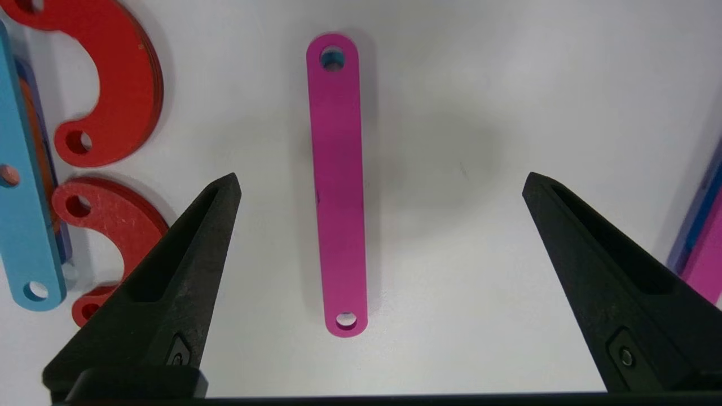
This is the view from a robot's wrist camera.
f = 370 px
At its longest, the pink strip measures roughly 0.130m.
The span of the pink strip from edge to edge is 0.020m.
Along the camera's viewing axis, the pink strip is 0.149m out.
